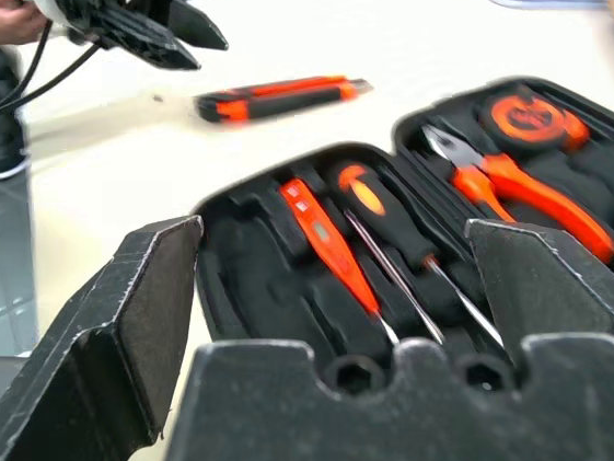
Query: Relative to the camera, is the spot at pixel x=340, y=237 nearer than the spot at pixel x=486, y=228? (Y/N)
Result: N
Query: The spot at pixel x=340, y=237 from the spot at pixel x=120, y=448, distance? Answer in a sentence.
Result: The straight-line distance between the spot at pixel x=340, y=237 and the spot at pixel x=120, y=448 is 7.6 inches.
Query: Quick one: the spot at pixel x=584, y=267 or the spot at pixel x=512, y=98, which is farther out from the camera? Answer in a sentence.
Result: Ranking the spot at pixel x=512, y=98 and the spot at pixel x=584, y=267 by depth, the farther comes out as the spot at pixel x=512, y=98.
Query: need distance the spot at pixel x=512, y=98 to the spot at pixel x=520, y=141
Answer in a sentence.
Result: In the real scene, the spot at pixel x=512, y=98 and the spot at pixel x=520, y=141 are separated by 1.8 inches, point to point.
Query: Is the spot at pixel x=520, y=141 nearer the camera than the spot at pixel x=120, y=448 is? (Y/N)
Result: N
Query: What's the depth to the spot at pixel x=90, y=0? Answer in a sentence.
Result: The spot at pixel x=90, y=0 lies at roughly 11.6 inches from the camera.
